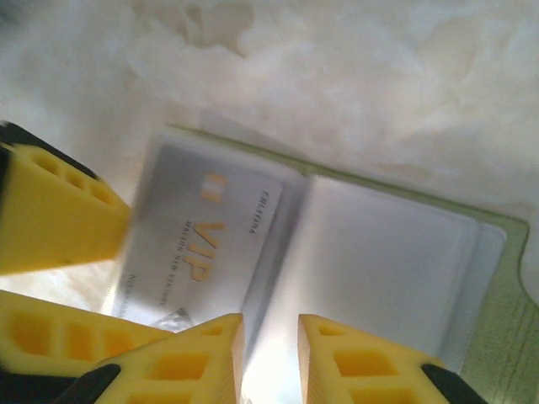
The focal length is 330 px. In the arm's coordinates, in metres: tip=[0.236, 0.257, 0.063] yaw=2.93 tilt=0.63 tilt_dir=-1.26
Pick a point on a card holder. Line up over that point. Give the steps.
Card holder: pixel (379, 252)
Spot straight below the gripper: (305, 303)
Error right in the image ≈ 0.028 m
Error up in the image ≈ 0.020 m
Image right, in the arm's axes = (cos(yaw), sin(yaw)) = (cos(2.93), sin(2.93)) = (-0.978, 0.210)
Image up, in the arm's axes = (-sin(yaw), cos(yaw)) = (-0.210, -0.978)
Move = error right · image right + error up · image up = 0.028 · (-0.978, 0.210) + 0.020 · (-0.210, -0.978) = (-0.032, -0.014) m
New position = tip + move = (0.236, 0.257) + (-0.032, -0.014) = (0.204, 0.243) m
Length of the move = √((-0.032)² + (-0.014)²) = 0.035 m
Lined up before the move (within 0.02 m)? 0.035 ≥ 0.02, so no
